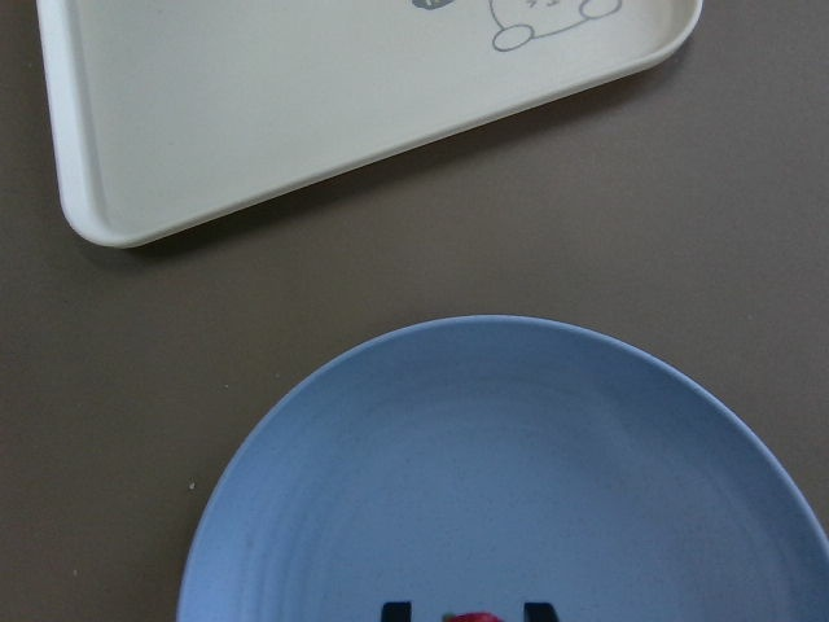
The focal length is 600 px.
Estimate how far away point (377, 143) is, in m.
0.27
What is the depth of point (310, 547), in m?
0.23
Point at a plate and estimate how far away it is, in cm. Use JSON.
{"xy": [487, 463], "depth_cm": 23.1}
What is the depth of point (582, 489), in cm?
22.3
